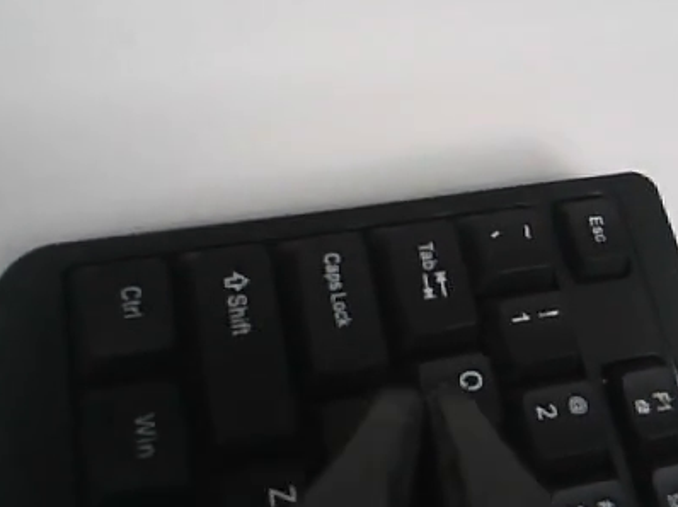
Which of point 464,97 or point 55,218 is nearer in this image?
point 55,218

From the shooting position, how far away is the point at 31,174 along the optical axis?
0.184 metres

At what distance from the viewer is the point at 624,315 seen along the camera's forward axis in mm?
169

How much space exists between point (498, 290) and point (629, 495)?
4.6 cm

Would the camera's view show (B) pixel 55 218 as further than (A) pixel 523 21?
No

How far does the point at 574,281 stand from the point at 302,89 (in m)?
0.079

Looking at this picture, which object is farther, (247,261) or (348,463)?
(247,261)

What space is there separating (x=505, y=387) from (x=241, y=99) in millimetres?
90

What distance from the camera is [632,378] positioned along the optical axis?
6.30 inches

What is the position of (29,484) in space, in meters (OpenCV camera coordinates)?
(-0.052, 0.039, 0.148)

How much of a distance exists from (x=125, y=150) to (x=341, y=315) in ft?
0.211

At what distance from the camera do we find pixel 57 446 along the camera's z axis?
15.0cm

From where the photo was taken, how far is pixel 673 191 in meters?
0.203

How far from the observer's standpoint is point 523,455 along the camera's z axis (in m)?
0.154

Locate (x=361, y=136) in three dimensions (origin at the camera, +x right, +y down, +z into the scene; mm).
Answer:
(5, -27, 198)

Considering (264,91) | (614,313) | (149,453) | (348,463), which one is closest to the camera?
(348,463)

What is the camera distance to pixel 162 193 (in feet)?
0.608

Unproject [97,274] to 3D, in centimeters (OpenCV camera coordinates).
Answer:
(-4.4, 0.4, 16.1)

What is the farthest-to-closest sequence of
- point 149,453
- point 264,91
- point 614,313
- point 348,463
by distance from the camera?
point 264,91
point 614,313
point 149,453
point 348,463

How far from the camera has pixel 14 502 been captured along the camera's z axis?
14.7cm

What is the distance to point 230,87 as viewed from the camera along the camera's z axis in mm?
198

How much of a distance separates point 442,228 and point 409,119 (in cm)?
4.1
